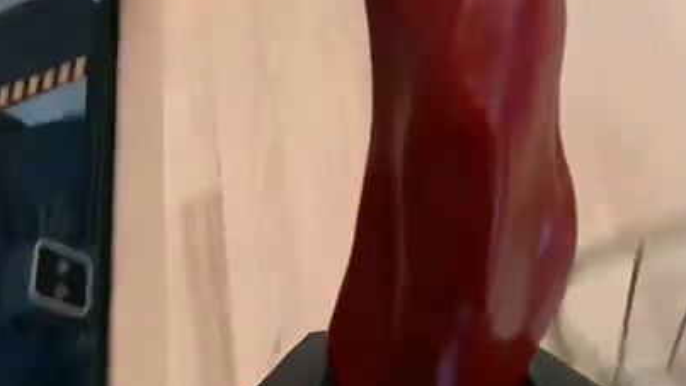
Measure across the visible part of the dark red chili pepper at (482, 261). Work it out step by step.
Physical size ≈ 3.1 cm
Edges: (352, 251), (569, 269)
Size in pixels = √((569 − 352)² + (269 − 251)²) = 218 px
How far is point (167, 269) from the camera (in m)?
0.392
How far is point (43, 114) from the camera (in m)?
0.493
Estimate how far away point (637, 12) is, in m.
0.343
